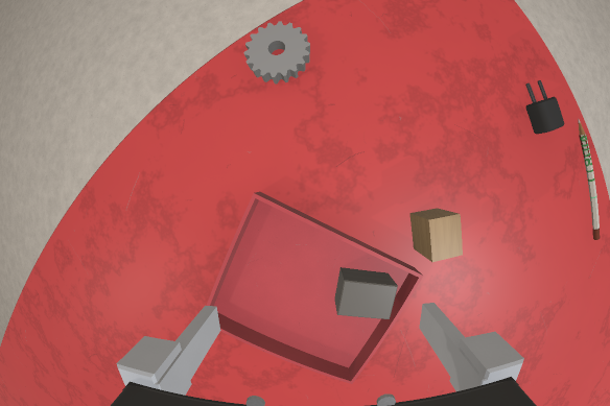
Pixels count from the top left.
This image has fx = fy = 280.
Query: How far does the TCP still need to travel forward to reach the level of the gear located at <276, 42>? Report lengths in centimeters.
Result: 7.2 centimeters
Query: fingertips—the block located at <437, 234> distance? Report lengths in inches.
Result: 3.8 inches
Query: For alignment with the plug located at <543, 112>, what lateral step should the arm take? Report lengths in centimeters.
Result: Right: 19.4 centimeters
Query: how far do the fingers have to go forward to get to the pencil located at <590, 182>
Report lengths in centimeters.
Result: 8.1 centimeters
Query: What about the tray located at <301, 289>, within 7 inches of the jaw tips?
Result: Yes
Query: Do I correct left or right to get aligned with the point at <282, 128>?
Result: Left
